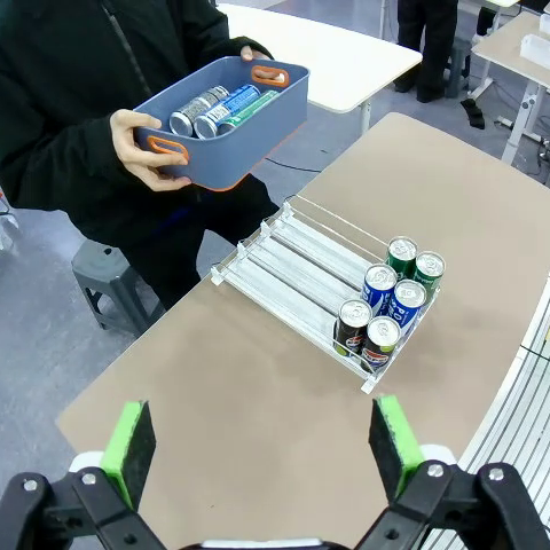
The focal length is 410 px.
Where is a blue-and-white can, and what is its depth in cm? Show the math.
Pixel: (379, 283)
Endpoints: (363, 284), (392, 294)
Span in the image = √((392 - 363)² + (294 - 284)²) = 31 px
Actual span ≈ 4.9 cm
Depth = focal length · actual span / span in the image = 410 · 4.9 / 31 = 64.8 cm
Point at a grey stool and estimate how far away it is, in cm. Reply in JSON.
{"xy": [453, 79], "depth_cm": 261.6}
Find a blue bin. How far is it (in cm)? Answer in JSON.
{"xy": [219, 160], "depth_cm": 56.4}
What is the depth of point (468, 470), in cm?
68.9
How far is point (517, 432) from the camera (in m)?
0.71
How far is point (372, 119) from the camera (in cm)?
258.4
